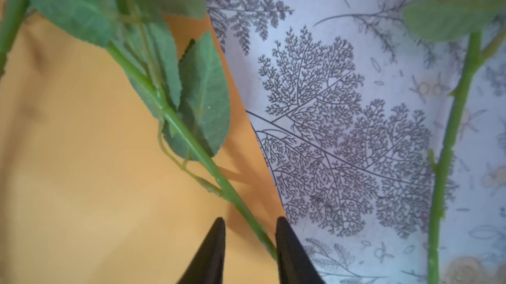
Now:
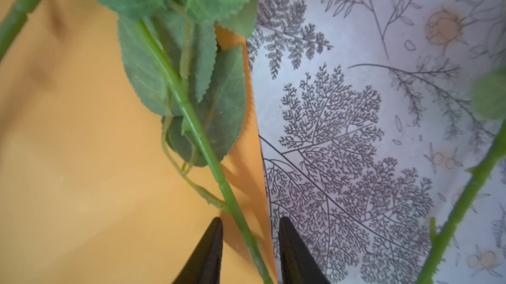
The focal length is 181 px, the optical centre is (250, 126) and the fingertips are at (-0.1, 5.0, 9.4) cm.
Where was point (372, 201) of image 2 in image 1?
[370, 146]
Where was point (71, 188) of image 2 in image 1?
[83, 206]
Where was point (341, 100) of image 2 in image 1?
[314, 58]
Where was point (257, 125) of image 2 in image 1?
[241, 102]
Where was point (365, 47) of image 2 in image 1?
[325, 2]
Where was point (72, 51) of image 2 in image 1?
[55, 80]
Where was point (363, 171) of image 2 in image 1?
[354, 119]
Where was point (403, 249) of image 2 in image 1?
[413, 185]
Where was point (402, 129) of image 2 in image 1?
[381, 69]
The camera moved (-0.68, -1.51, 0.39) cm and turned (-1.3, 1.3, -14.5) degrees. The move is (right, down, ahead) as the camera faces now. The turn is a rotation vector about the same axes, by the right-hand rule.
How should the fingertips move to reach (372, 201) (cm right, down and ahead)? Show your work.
Match in image 1: (370, 146)
Lens distortion: small, but non-square pixels can throw off triangulation
Depth by eye ≈ 10.5 cm
Right of the camera ≈ 7.1 cm
Down from the camera ≈ 4.1 cm
Offset = (right, down, depth) − fingertips = (7.1, 4.1, 10.5) − (-0.1, 5.0, 9.4) = (7.2, -0.9, 1.1) cm
Would the fingertips close on that exact spot? no
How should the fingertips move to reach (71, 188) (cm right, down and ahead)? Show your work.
Match in image 1: (83, 206)
Lens distortion: small
With the camera's turn undone = (83, 206) rotated by (1.3, -1.3, 14.5) degrees = (62, 158)
Disparity in y = 158 − 188 = -30 px
Pixels from centre = 158 − 126 = 32 px
Depth = (focal length × move down − pixels from centre × move ahead) / disparity = (181 × (-1.51) − 32 × 0.39) / (-30) = (-273.31 − 12.48) / (-30) = -285.79 / (-30) = 9.5 cm
Right of the camera ≈ -9.4 cm
Down from the camera ≈ 3.1 cm
Offset = (right, down, depth) − fingertips = (-9.4, 3.1, 9.5) − (-0.1, 5.0, 9.4) = (-9.3, -1.9, 0.1) cm
Would the fingertips close on that exact spot? no
